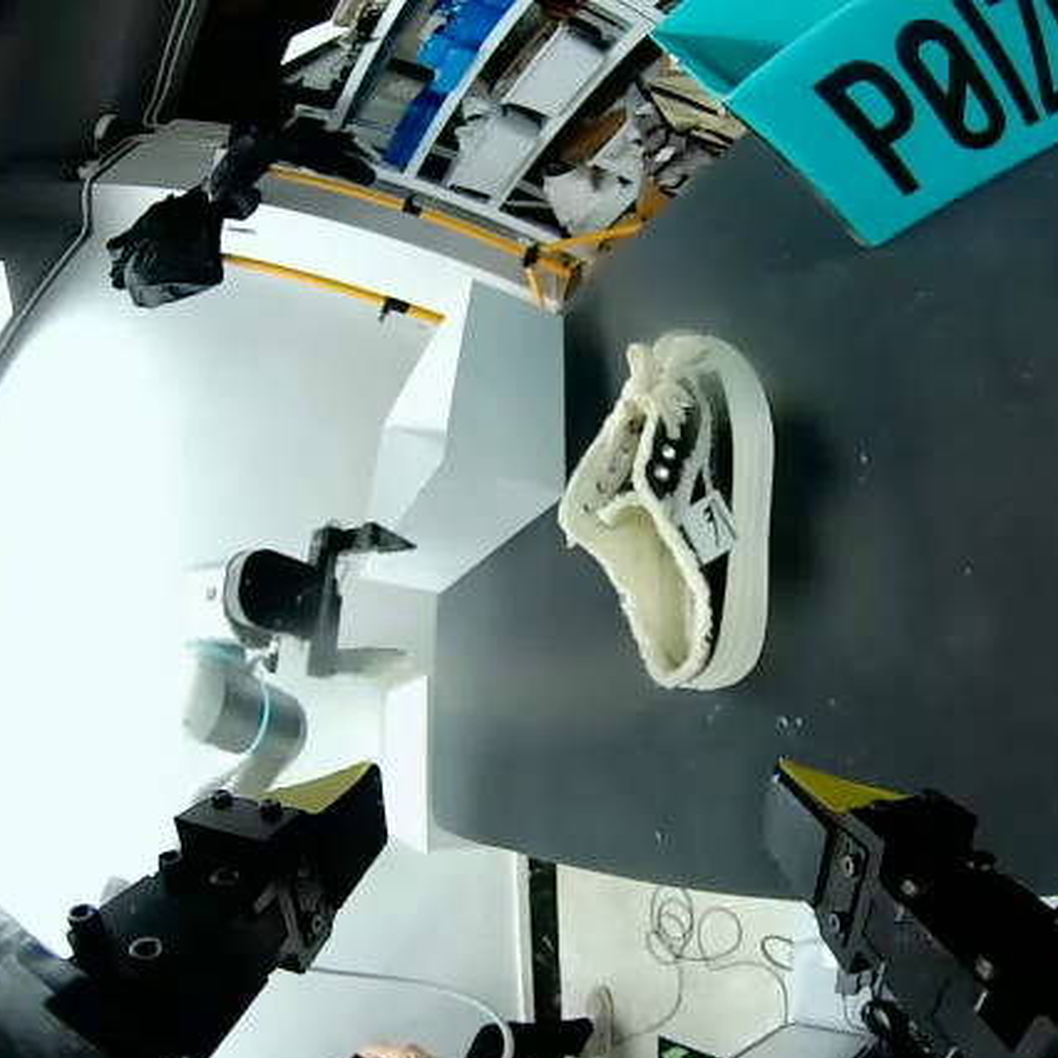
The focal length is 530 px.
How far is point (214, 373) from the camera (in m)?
1.414
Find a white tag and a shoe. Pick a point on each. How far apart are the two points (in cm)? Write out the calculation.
White tag: at (706, 522), depth ≈ 30.0 cm
Shoe: at (666, 495), depth ≈ 29.2 cm
Difference across the image ≈ 2.9 cm
Depth difference = 30.0 − 29.2 = 0.8 cm
Straight-line distance = √(difference across the image² + depth difference²) = √(2.9² + 0.8²) = 3.0 cm
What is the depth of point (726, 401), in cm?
32.4
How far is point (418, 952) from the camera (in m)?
1.422
